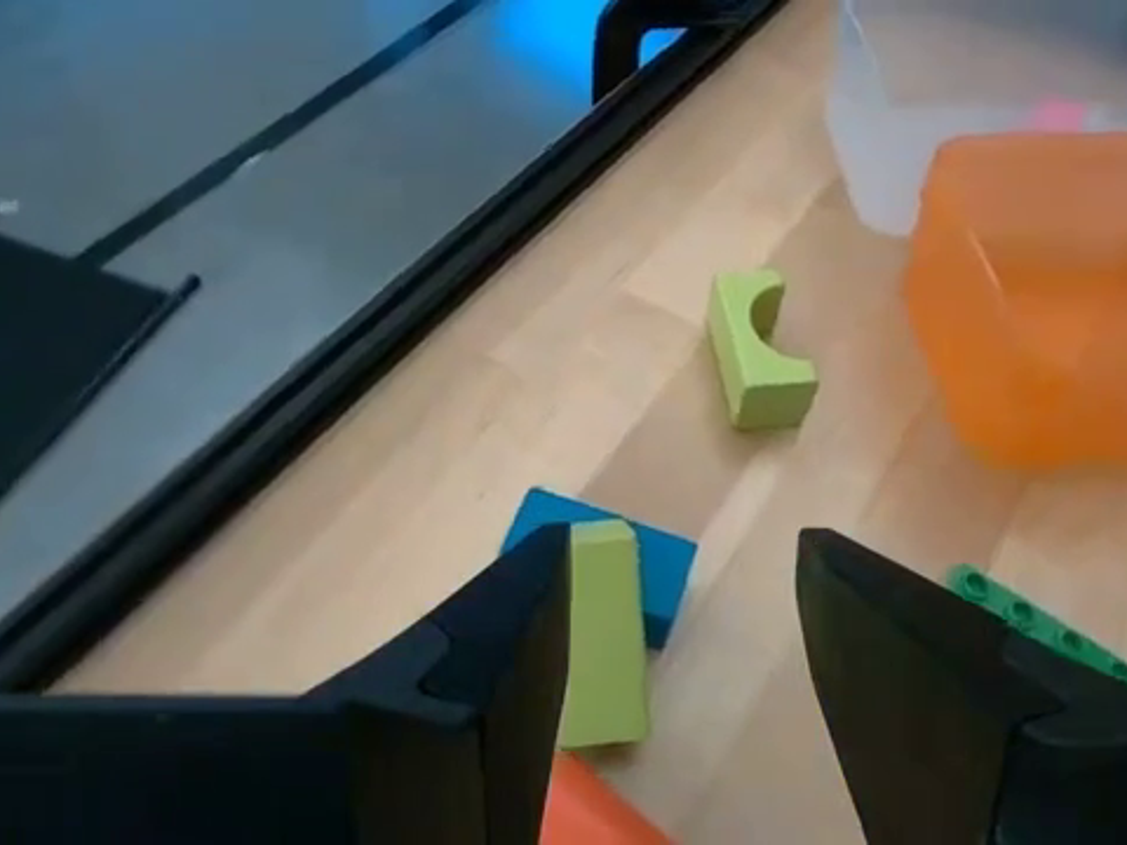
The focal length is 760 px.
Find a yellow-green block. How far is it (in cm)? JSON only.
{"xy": [768, 383], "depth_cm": 28.7}
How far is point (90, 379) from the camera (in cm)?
134.0
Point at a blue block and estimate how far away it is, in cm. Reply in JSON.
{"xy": [665, 550], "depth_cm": 24.8}
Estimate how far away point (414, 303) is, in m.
0.321
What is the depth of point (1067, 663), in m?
0.067
